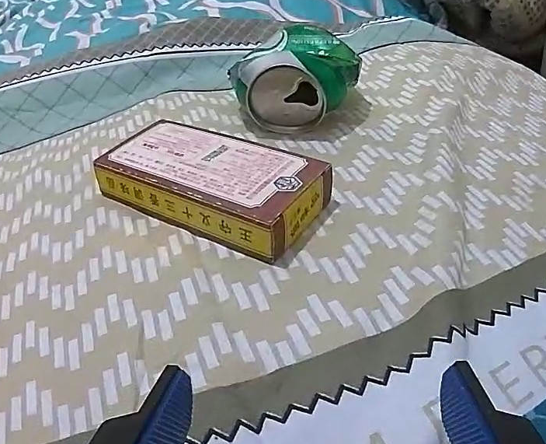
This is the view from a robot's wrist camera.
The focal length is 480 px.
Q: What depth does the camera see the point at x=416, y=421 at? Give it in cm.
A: ~14.8 cm
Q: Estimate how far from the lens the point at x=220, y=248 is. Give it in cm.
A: ~22.6 cm
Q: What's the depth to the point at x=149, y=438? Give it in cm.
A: ~8.8 cm
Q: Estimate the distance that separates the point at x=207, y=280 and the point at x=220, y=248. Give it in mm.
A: ~22 mm
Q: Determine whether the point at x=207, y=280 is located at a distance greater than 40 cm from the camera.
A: Nope
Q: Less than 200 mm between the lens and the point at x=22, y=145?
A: Nope
